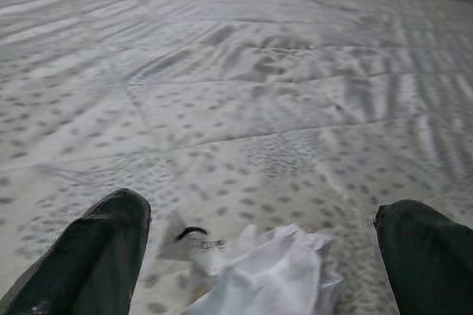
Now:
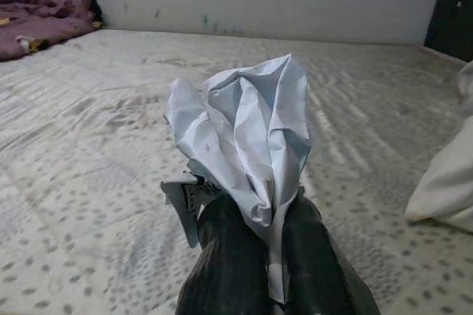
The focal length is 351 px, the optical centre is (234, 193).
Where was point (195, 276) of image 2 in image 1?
on the gripper
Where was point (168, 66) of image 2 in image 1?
[311, 4]
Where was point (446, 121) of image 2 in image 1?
out of view
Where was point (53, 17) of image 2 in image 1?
out of view
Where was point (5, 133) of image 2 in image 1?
[134, 53]
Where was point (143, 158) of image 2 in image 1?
[312, 130]
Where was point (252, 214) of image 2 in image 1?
moved
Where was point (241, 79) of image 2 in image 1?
moved
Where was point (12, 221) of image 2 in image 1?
[153, 194]
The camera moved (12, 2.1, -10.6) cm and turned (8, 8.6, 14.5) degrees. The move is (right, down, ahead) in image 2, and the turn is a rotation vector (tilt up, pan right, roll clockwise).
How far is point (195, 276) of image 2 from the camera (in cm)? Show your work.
Match in image 1: it moves with the camera, so can't triangulate
Estimated depth ~ 6.6 cm
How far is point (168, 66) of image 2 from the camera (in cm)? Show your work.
Match in image 1: (311, 4)
Lens distortion: small
With the camera's turn undone = (311, 4) rotated by (-8, -8.6, -14.5) degrees = (215, 59)
Disparity in x = 215 - 168 = 47 px
Pixels from centre = 215 - 234 = -19 px
Depth = (focal length * move right - pixels from centre * move ahead) / disparity = (351 * 12 - (-19) * (-10.6)) / 47 = (4212 - 201.4) / 47 = 4010.6 / 47 = 85.3 cm
